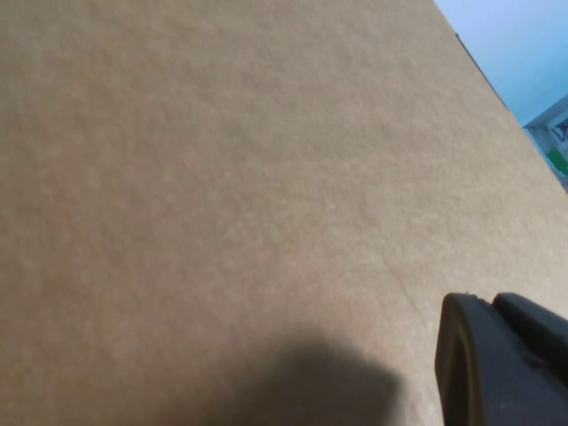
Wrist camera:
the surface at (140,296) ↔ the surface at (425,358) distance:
7.3 cm
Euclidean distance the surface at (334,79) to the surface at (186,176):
8.0 cm
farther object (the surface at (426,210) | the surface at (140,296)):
The surface at (426,210)
